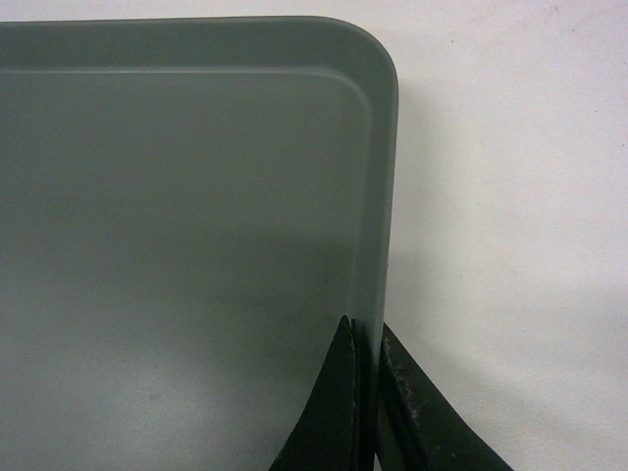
Between the tray seen at (178,216) and the spot at pixel (611,274), the distance is 13.5 centimeters.
Measured point to point, the spot at pixel (117,129) and the spot at pixel (114,348) are 8.6 centimeters apart.
From the viewpoint of this photo, the tray seen at (178,216) is 12.8 centimeters away.
Of the spot at pixel (442,213) and the spot at pixel (117,129), nearest the camera position is the spot at pixel (442,213).
The camera sees the spot at pixel (237,412) at a depth of 10.1 centimeters.
Between the spot at pixel (142,285) and the spot at pixel (574,218), the distance is 13.5 centimeters.
The spot at pixel (574,218) lies at roughly 12.3 centimeters from the camera.
Straight-line distance, the spot at pixel (442,213) to the spot at pixel (237,412): 8.6 centimeters.
